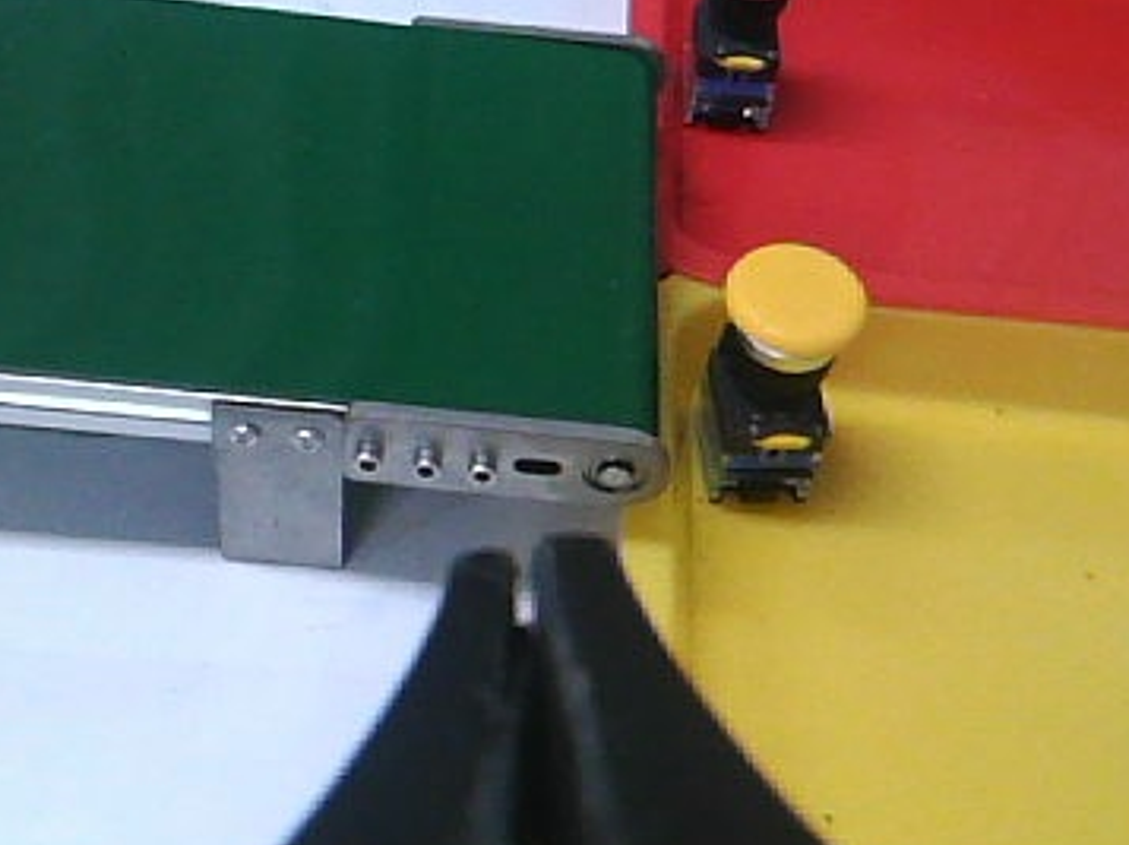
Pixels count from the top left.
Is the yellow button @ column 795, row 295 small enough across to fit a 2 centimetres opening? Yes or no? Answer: No.
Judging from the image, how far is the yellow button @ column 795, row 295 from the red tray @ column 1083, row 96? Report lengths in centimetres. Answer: 24.1
